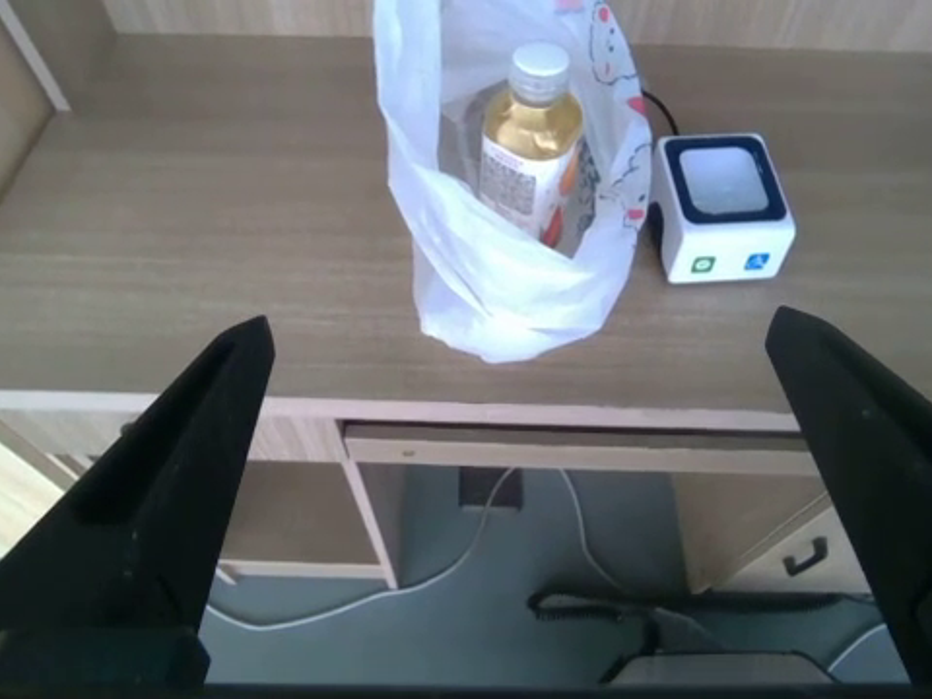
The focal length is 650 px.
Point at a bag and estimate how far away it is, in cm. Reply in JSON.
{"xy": [498, 292], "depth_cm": 40.9}
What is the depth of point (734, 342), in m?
0.507
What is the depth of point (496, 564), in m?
1.100
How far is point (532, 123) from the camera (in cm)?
42.8
